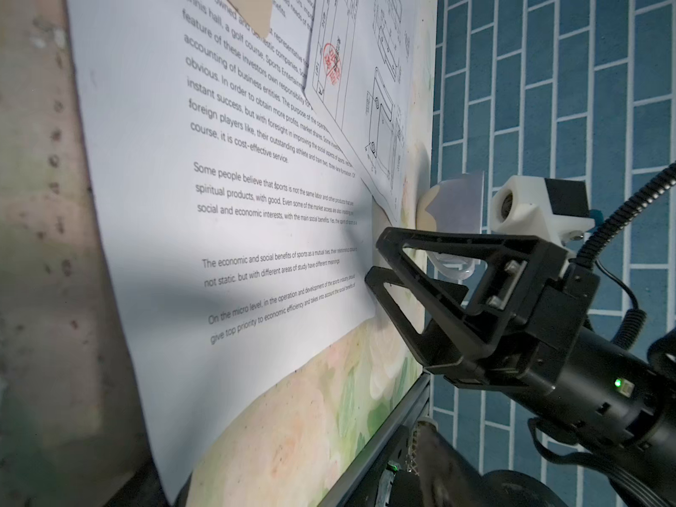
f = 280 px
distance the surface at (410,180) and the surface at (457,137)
0.273 m.

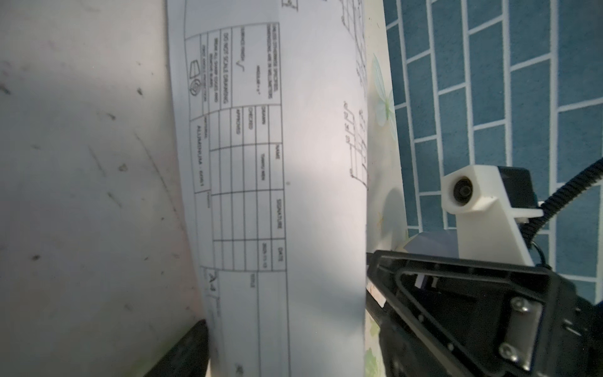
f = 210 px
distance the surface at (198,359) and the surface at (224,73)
0.100 m.

